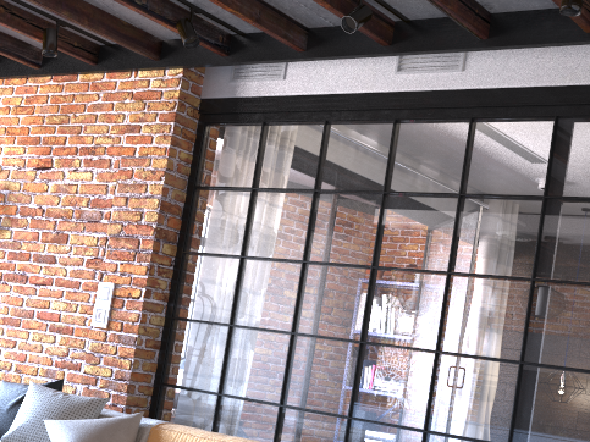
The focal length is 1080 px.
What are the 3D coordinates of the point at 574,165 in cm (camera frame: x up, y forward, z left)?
(25, 482, -124)

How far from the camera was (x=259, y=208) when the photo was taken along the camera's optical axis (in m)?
5.87

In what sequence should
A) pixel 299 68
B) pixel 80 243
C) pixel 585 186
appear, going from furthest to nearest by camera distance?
pixel 80 243, pixel 299 68, pixel 585 186

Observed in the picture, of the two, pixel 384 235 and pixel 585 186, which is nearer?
pixel 585 186

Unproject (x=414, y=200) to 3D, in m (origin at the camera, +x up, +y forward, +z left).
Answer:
(0.10, 5.29, -0.58)

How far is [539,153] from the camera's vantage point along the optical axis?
494cm

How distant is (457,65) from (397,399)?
1.66 meters

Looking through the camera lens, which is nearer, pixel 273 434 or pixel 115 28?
pixel 273 434

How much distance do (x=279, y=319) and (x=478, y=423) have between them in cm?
128

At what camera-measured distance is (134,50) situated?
239 inches

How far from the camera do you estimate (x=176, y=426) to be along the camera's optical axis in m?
5.27

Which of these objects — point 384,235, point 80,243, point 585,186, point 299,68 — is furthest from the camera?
point 80,243

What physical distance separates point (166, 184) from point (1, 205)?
138cm

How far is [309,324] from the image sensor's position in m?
5.51

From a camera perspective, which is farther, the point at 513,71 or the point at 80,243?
the point at 80,243

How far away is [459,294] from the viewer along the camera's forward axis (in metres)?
5.03

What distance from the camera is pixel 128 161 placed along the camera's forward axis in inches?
246

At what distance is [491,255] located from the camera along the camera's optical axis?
4.97 m

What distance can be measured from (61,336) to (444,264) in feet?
7.95

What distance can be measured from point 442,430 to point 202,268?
5.80 feet

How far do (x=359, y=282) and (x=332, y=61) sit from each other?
1198 millimetres

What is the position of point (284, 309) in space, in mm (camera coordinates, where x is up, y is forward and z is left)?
(-462, 5622, 57)

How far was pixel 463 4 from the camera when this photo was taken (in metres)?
4.75
